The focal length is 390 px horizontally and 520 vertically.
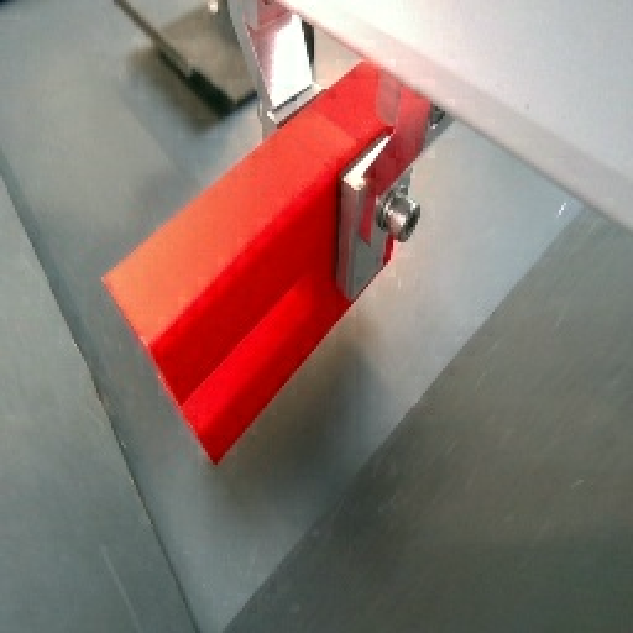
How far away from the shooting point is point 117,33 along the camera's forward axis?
1.143ft

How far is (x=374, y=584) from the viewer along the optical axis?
4.24 inches

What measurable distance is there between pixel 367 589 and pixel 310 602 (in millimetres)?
21

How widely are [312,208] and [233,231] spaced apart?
0.026 m

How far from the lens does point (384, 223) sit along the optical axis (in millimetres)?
131

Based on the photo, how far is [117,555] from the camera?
134 mm

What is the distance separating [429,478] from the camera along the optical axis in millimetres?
126

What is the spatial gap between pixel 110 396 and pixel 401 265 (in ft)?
0.515

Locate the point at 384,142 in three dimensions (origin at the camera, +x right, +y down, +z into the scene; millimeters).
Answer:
(25, -44, 130)

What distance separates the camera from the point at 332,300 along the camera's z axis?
16.0 centimetres

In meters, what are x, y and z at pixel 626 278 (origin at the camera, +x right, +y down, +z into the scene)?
(0.117, -0.011, 0.141)

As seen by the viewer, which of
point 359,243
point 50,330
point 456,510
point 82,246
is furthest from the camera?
point 82,246

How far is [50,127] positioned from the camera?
289 millimetres

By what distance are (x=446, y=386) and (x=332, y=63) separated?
9.03 inches

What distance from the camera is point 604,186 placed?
0.056 meters

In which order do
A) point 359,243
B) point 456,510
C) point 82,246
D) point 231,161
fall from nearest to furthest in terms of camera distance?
1. point 456,510
2. point 359,243
3. point 82,246
4. point 231,161

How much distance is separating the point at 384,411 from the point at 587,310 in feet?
0.273

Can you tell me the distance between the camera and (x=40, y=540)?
0.123m

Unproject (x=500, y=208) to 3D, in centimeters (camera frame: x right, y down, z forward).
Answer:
(11.2, -4.7, 22.5)

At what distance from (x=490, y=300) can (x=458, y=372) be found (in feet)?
0.166

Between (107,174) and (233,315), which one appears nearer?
(233,315)

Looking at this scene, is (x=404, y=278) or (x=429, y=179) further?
(x=429, y=179)

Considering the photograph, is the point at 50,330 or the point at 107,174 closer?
the point at 50,330
